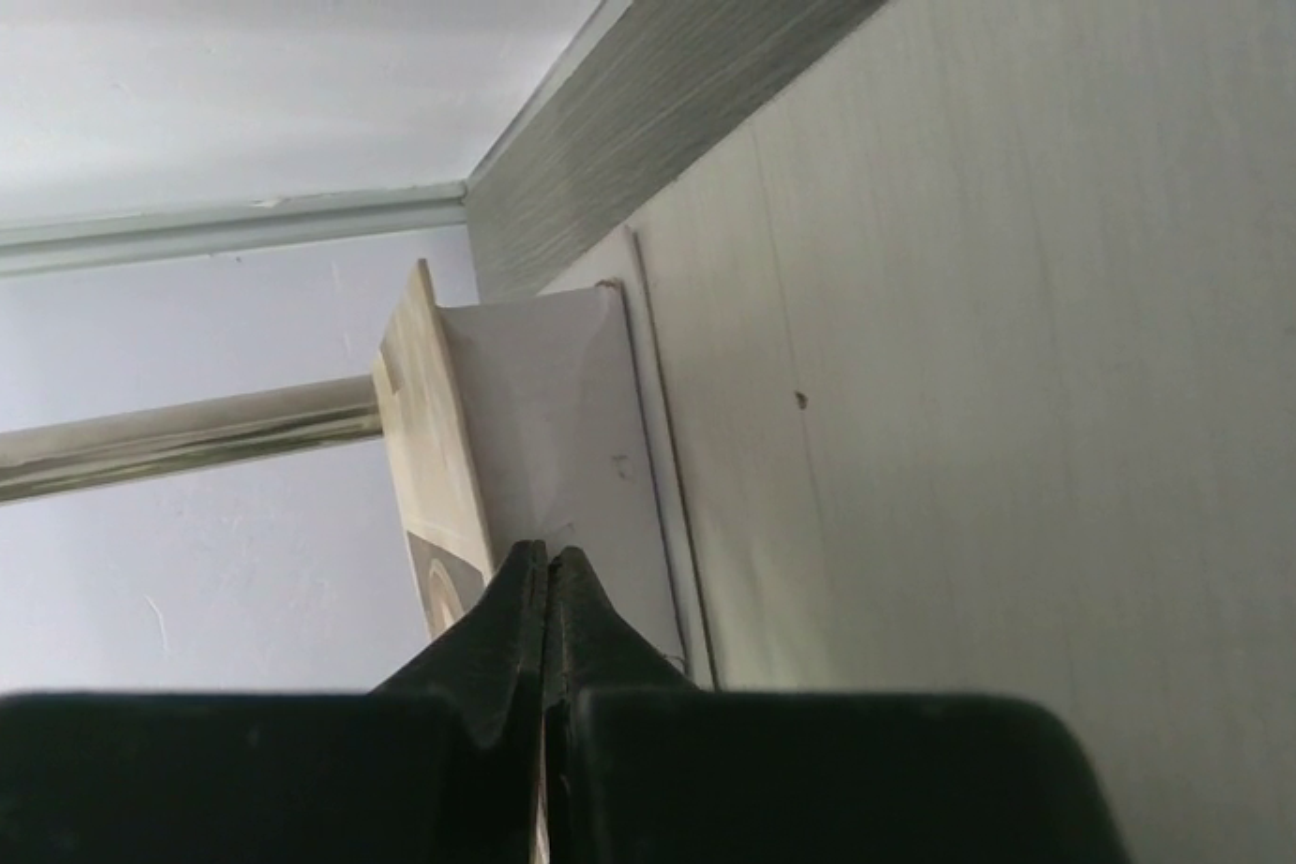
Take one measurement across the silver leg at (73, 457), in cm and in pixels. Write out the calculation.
Real span ~ 2.2 cm
Edges: (68, 423), (79, 488)
Span in the image = sqrt((79 - 68)**2 + (488 - 423)**2) = 66 px
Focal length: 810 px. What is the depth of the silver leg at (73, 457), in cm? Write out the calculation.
Depth = focal length * real span / span in the image = 810 * 2.2 / 66 = 27.0 cm
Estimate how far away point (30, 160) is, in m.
0.437
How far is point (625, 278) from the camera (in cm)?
16.2
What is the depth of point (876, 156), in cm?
8.7
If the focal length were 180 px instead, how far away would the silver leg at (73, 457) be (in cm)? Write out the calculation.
Depth = focal length * real span / span in the image = 180 * 2.2 / 66 = 6.0 cm
